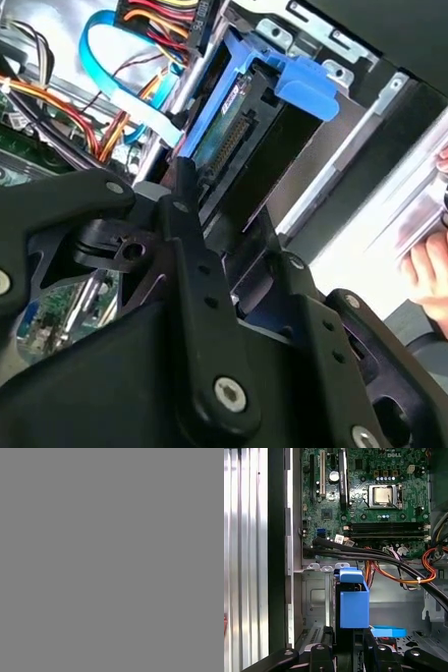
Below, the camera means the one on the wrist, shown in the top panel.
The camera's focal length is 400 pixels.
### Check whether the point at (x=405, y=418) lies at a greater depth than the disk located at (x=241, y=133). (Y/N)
N

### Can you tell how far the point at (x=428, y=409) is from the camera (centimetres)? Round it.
9 centimetres

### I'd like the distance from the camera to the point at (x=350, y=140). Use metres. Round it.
0.20 metres

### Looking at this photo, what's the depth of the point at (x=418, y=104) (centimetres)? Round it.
19 centimetres

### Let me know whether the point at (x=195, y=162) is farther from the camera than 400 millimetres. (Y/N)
N

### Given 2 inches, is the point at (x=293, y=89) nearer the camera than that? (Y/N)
N

